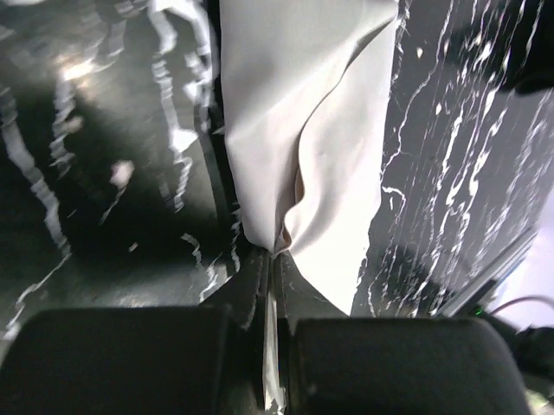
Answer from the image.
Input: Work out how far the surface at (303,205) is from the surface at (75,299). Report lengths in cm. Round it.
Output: 9 cm
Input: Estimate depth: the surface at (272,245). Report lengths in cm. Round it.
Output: 14 cm
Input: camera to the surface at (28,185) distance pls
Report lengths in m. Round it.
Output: 0.08 m
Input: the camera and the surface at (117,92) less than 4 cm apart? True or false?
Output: false
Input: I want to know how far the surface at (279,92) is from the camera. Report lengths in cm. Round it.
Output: 11 cm
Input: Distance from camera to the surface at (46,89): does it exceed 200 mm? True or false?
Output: false
